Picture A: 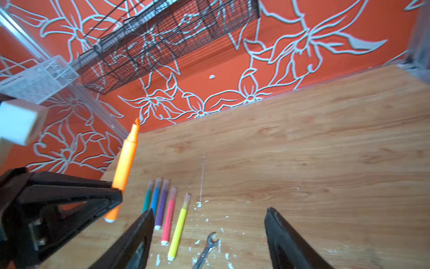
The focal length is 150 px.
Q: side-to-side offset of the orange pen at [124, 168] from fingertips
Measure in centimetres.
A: 9.9 left
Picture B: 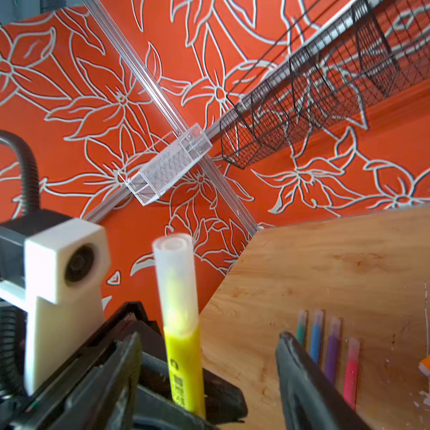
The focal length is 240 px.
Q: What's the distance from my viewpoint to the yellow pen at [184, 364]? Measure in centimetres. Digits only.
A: 10.2
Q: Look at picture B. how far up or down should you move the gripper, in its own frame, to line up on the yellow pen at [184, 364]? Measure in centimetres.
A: 1.4 down
